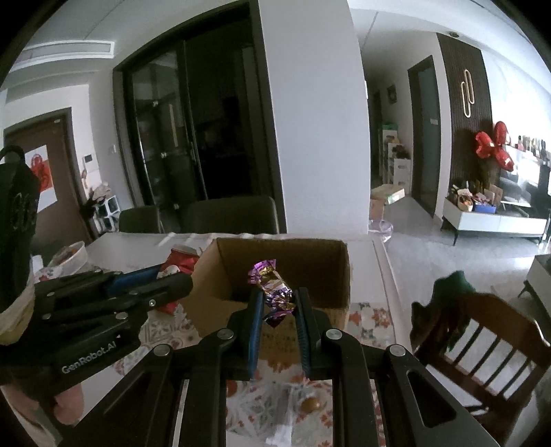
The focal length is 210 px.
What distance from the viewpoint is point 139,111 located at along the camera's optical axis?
4.661 feet

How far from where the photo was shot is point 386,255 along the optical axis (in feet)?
1.724

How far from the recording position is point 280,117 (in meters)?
1.186

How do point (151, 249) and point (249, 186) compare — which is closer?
point (151, 249)

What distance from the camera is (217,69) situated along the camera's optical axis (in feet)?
4.050

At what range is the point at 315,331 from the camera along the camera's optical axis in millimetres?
81

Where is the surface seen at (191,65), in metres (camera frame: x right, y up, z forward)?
(-0.714, 1.404, 1.196)

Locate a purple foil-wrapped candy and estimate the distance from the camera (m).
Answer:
(271, 289), 0.122 m

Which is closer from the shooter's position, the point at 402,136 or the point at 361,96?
the point at 361,96

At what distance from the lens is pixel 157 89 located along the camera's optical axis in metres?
1.303

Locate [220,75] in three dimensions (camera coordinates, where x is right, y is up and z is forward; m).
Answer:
(-0.459, 1.263, 1.264)

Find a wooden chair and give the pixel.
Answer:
(482, 330)

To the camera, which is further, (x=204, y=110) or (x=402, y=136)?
(x=402, y=136)

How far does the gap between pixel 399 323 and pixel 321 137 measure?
117.4cm

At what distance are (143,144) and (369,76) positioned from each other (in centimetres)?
402.6

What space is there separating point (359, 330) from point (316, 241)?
18.3 cm

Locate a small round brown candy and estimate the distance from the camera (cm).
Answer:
[312, 404], 22.1 cm

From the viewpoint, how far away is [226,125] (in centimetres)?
146.1

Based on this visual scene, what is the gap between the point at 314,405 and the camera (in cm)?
22.0
